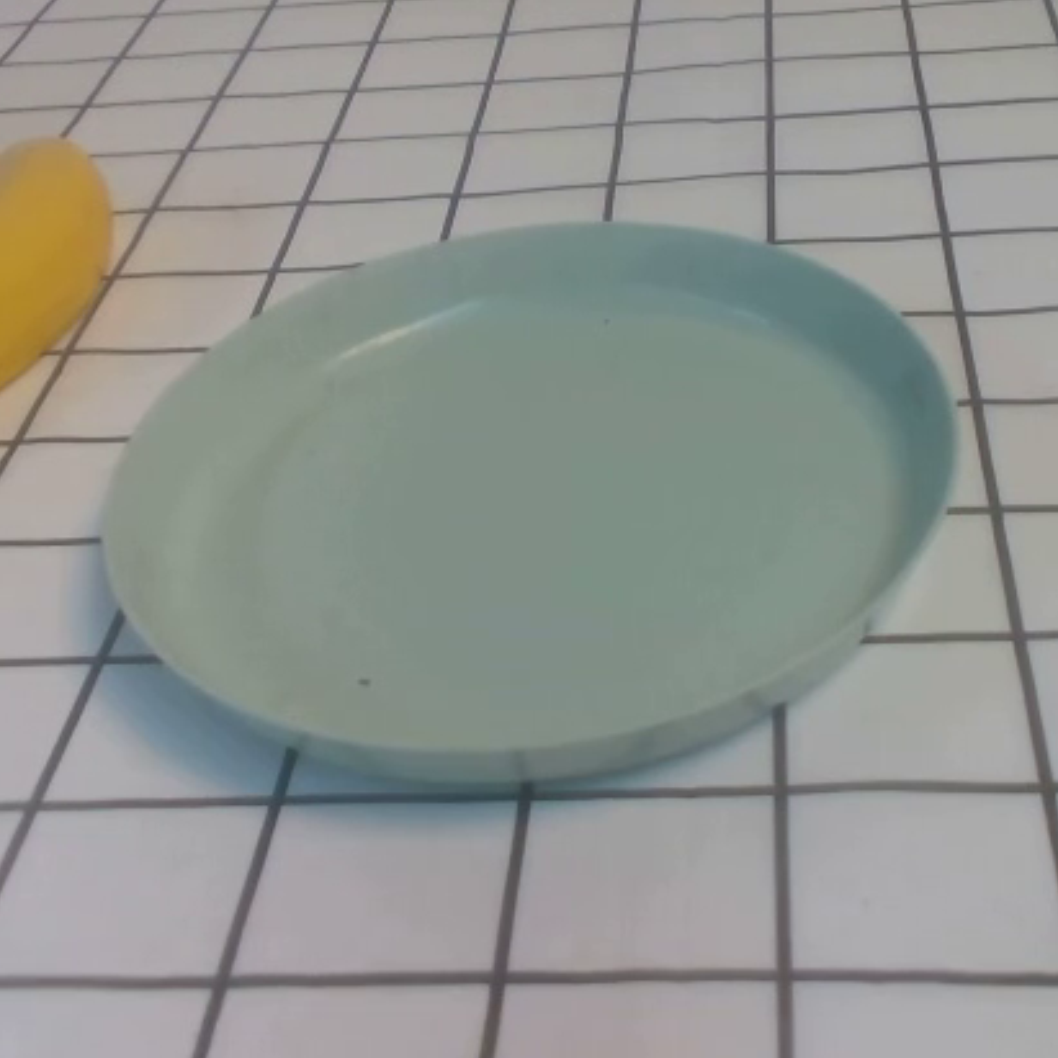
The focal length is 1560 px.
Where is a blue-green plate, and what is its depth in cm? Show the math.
Position in the image: (848, 642)
Opposite edges: (113, 580), (957, 431)
Size in pixels = √((957 - 113)² + (580 - 431)²) = 857 px
Real size ≈ 18.7 cm
Depth = focal length × real size / size in pixels = 1560 × 18.7 / 857 = 34.0 cm
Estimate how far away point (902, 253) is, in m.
0.438
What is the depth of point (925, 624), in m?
0.328
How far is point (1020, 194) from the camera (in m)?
0.457
